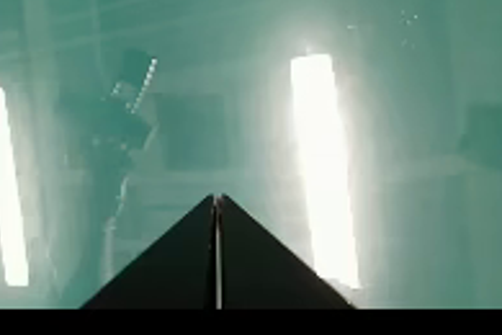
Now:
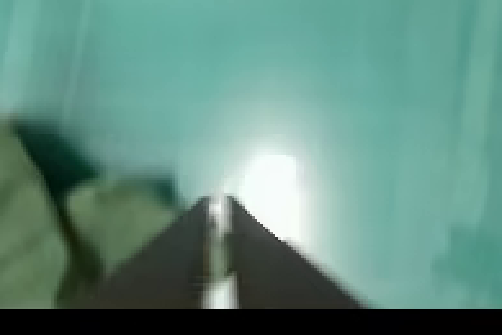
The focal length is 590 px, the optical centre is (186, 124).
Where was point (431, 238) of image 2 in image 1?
[404, 130]
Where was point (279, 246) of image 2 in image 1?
on the gripper
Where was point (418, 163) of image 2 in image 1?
[367, 30]
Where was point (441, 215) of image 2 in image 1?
[411, 95]
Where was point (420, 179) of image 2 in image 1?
[374, 51]
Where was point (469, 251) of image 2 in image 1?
[459, 136]
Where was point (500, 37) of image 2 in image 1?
out of view
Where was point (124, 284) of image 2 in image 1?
on the gripper
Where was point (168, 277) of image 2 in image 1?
on the gripper
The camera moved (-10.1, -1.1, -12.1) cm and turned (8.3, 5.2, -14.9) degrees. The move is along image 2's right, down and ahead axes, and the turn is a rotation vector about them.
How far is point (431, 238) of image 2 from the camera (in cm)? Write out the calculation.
Same point in image 1: (404, 130)
Lens distortion: small
With the camera's turn undone = (404, 130) rotated by (-8.3, -5.2, 14.9) degrees = (329, 263)
Disparity in x = 329 - 431 = -102 px
Pixels from centre = 329 - 186 = 143 px
Depth = (focal length * move right - pixels from centre * move ahead) / disparity = (590 * (-10.1) - 143 * (-12.1)) / (-102) = (-5959 - (-1730.3)) / (-102) = -4228.7 / (-102) = 41.5 cm
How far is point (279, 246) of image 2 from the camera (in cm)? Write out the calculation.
Same point in image 1: it moves with the camera, so can't triangulate
Depth: about 12.9 cm
